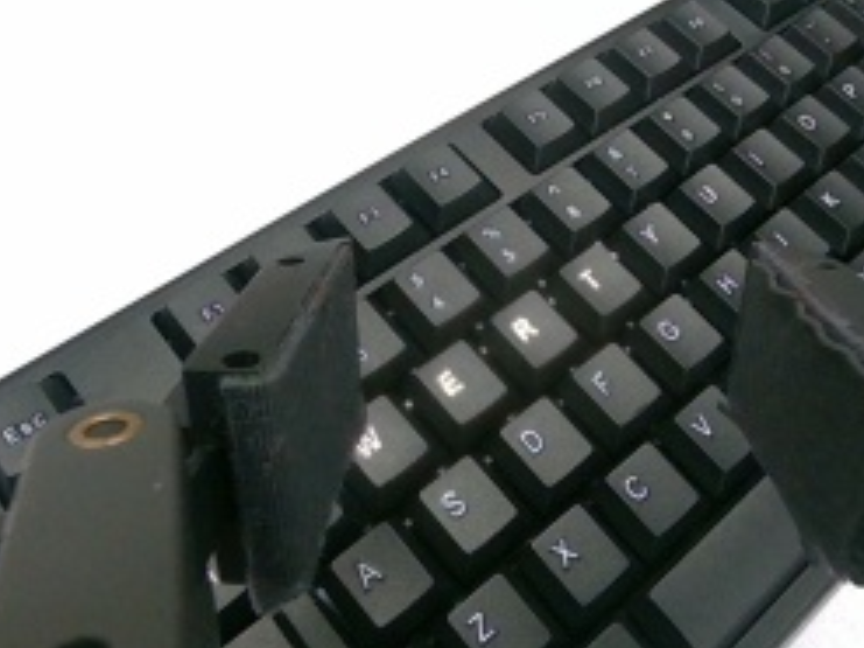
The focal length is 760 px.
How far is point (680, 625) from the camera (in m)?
0.130
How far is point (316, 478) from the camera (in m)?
0.092
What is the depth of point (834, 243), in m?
0.173
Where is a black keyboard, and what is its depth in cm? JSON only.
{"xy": [571, 583], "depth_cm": 13.0}
